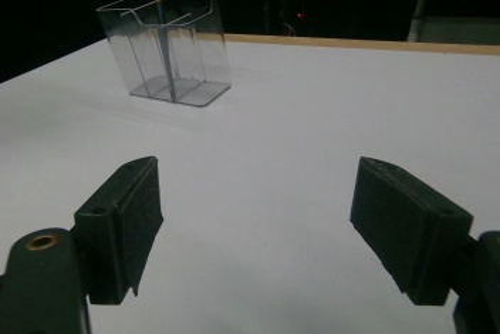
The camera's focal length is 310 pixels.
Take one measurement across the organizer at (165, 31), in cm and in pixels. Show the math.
Physical size ~ 12.8 cm
Edges: (114, 53), (225, 53)
Size in the image = 225 - 114 = 111 px
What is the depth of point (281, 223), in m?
0.19
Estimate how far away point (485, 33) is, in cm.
130.4
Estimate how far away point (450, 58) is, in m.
0.33
